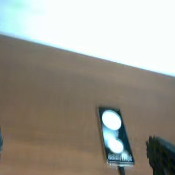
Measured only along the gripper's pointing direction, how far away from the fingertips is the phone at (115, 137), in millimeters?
The phone at (115, 137): 233 millimeters.
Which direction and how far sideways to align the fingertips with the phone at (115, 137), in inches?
3.8 inches to the right, roughly.
